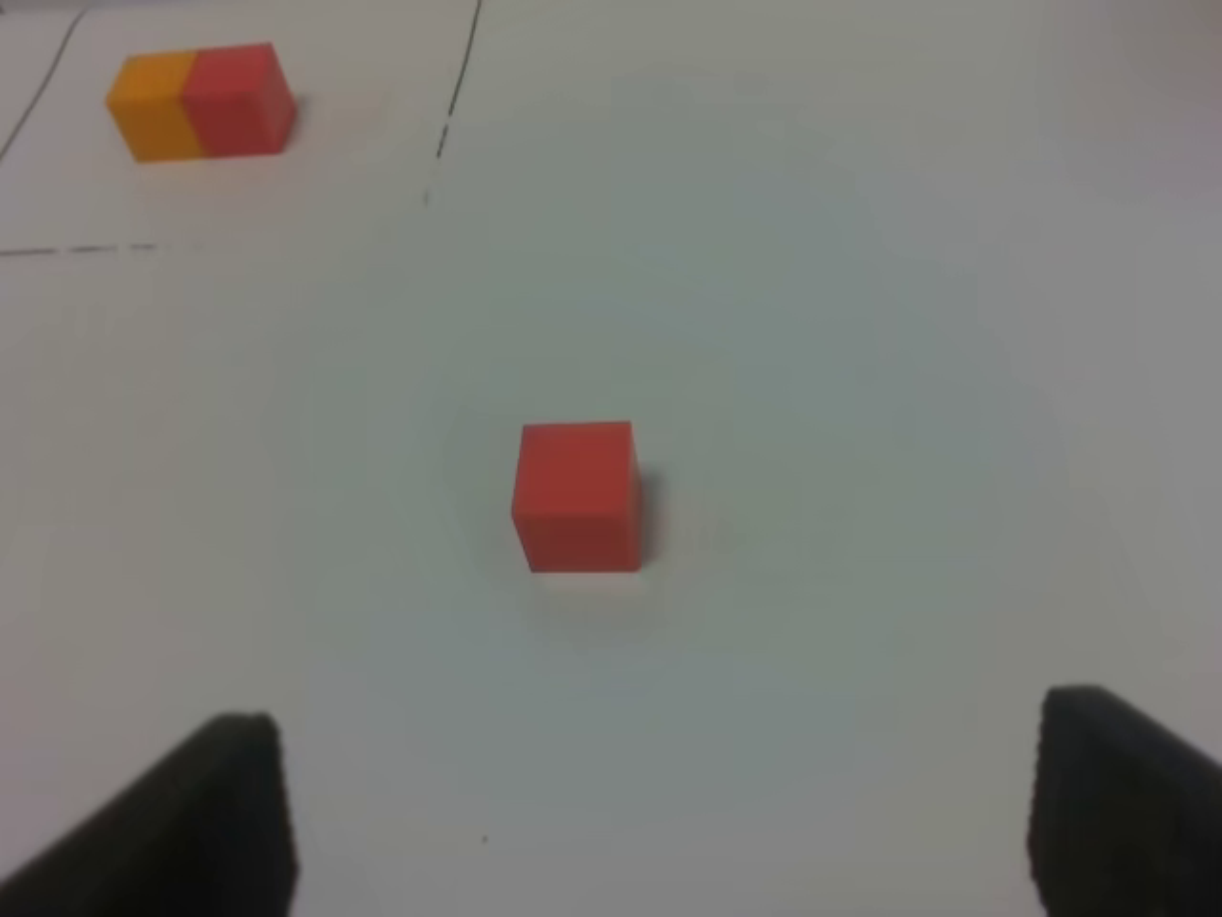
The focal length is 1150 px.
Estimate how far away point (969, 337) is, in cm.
47.3
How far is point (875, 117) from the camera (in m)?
0.572
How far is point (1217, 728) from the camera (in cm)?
35.8
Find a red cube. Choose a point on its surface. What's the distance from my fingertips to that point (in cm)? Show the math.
Where the fingertips would meet: at (651, 761), depth ≈ 12.0 cm
Red cube: at (579, 493), depth ≈ 39.5 cm
Forward = object depth − fingertip depth = 39.5 − 12.0 = 27.5 cm
Right of the fingertips ≈ -1.4 cm
Down from the fingertips ≈ -2.1 cm
Distance = √(forward² + right² + down²) = √(27.5² + (-1.4)² + (-2.1)²) = 27.6 cm
